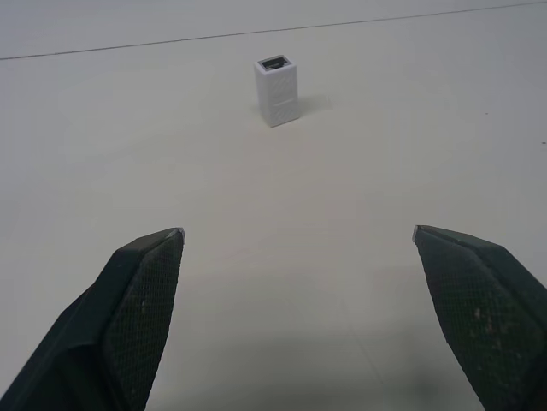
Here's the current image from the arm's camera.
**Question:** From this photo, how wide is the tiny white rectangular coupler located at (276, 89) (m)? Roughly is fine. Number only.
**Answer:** 0.02

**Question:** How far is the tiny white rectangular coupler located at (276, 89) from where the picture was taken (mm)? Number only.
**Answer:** 193

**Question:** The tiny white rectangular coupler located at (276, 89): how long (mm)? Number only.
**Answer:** 39

